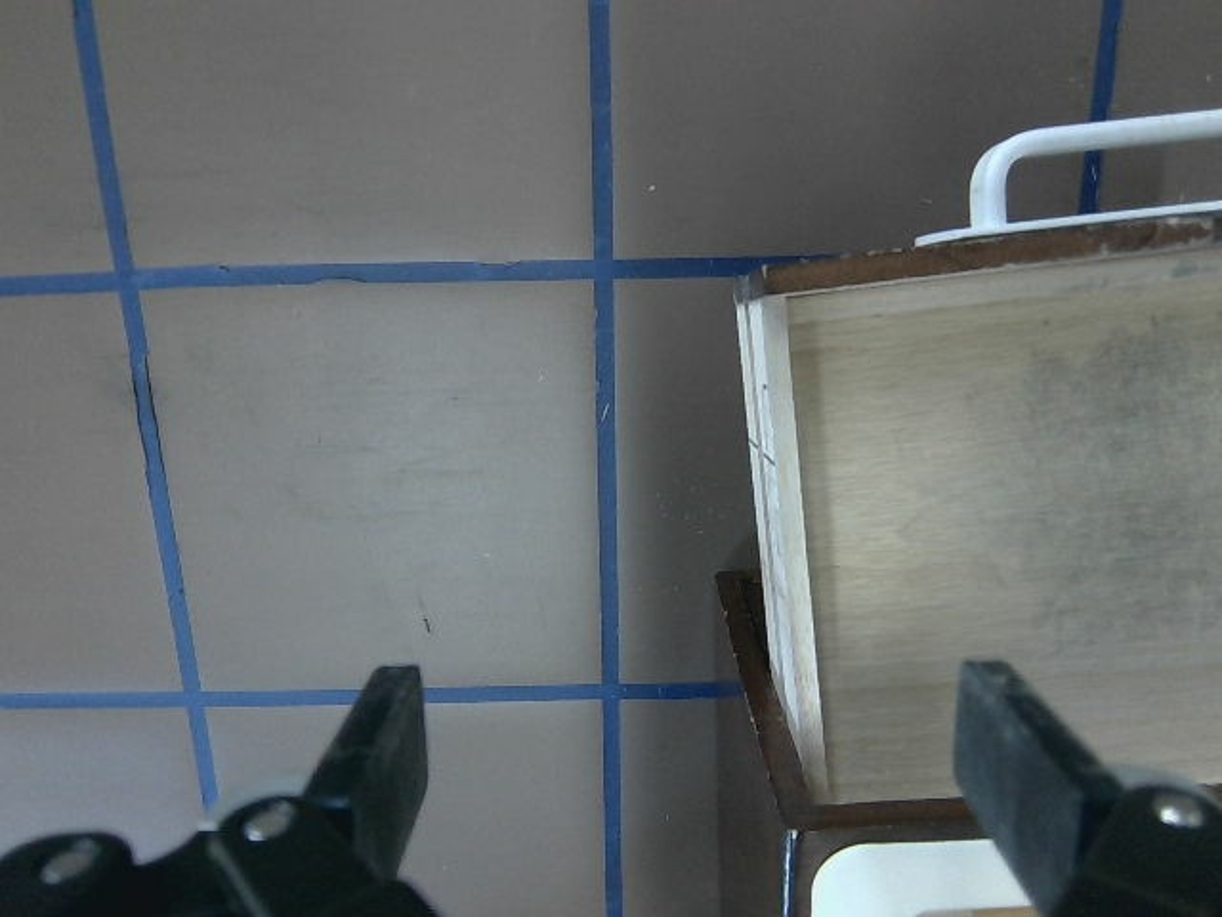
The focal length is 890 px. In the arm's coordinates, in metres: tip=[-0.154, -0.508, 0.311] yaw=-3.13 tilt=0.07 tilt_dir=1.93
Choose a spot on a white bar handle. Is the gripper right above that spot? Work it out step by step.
White bar handle: at (1194, 125)
Spot straight below the gripper: (648, 371)
Error right in the picture ~ 0.180 m
Error up in the picture ~ 0.104 m
Picture right, in the arm's axes = (cos(yaw), sin(yaw)) = (cos(-3.13), sin(-3.13)) = (-1.000, -0.012)
Picture up, in the arm's axes = (-sin(yaw), cos(yaw)) = (0.012, -1.000)
Move = error right * picture right + error up * picture up = 0.180 * (-1.000, -0.012) + 0.104 * (0.012, -1.000) = (-0.179, -0.106) m
Goal = tip + move = (-0.154, -0.508) + (-0.179, -0.106) = (-0.333, -0.614) m
Length of the move = sqrt((-0.179)**2 + (-0.106)**2) = 0.208 m
Lined up (within 0.02 m)? 0.208 >= 0.02, so no
